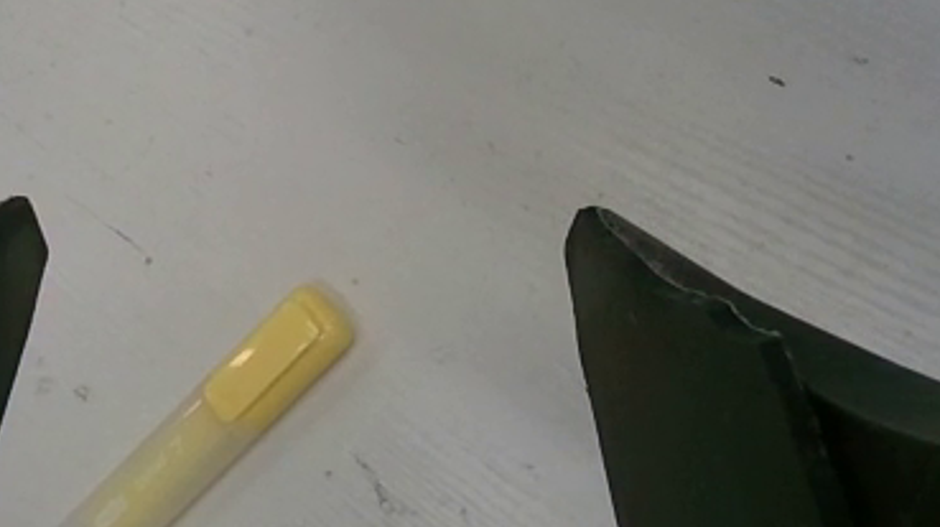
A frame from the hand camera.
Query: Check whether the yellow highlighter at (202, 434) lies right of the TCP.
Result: no
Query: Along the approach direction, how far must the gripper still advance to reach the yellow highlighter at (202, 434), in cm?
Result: Approximately 3.3 cm.
